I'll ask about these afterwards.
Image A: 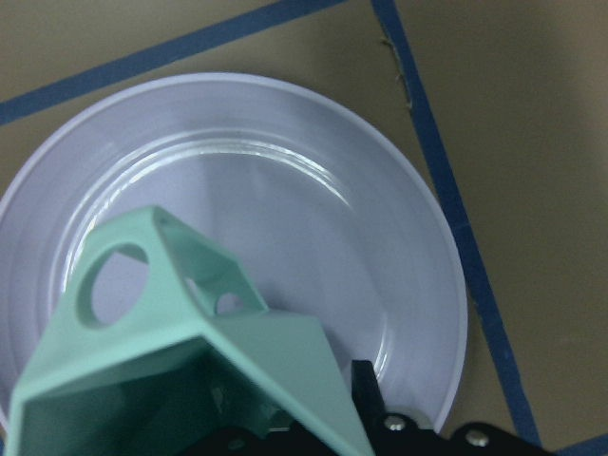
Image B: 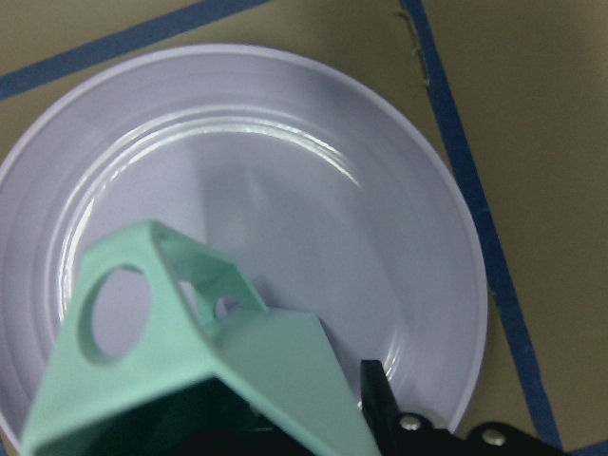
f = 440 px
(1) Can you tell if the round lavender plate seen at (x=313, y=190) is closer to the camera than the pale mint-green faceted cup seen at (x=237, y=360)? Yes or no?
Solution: no
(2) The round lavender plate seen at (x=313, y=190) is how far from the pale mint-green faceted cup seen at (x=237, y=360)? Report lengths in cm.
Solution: about 9.9 cm
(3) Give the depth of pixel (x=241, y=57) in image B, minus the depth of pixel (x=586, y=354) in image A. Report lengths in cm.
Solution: -4.2 cm
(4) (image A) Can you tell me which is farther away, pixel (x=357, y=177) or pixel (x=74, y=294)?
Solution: pixel (x=357, y=177)
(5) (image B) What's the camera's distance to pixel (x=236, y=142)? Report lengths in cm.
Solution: about 18.3 cm
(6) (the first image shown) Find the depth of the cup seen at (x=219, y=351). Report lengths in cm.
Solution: about 9.6 cm
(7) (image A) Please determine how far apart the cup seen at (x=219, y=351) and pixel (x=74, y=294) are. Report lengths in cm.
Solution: about 4.7 cm
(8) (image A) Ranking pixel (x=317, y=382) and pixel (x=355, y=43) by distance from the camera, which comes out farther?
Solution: pixel (x=355, y=43)
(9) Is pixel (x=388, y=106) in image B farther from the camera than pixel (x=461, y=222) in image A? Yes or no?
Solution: no
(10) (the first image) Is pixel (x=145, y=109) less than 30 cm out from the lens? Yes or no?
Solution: yes
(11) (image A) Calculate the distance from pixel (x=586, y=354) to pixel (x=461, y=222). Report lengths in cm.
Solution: about 8.8 cm
